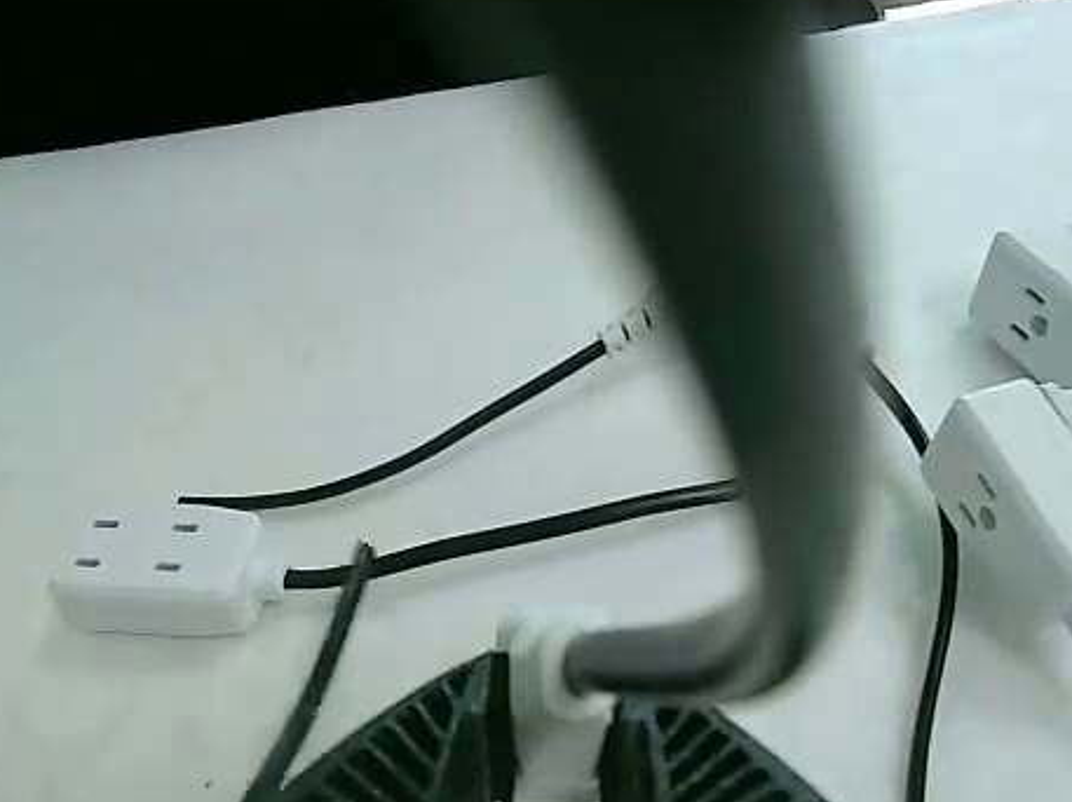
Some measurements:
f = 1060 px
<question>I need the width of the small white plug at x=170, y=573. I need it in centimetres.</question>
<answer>3.1 cm</answer>
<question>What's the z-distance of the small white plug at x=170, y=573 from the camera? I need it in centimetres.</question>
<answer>25.3 cm</answer>
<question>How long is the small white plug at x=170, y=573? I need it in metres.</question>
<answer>0.053 m</answer>
